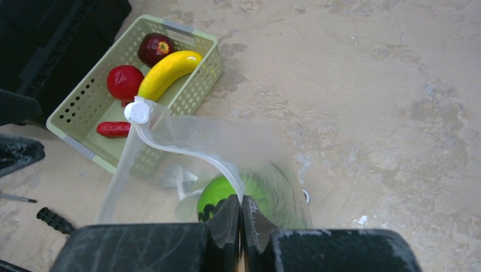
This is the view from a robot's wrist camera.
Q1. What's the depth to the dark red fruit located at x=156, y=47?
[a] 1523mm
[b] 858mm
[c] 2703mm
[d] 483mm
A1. d

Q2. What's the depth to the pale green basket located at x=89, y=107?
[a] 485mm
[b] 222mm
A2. a

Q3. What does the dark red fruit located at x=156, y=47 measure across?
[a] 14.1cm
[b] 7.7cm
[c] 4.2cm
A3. b

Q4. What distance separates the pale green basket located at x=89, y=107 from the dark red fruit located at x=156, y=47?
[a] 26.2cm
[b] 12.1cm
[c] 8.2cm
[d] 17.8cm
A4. d

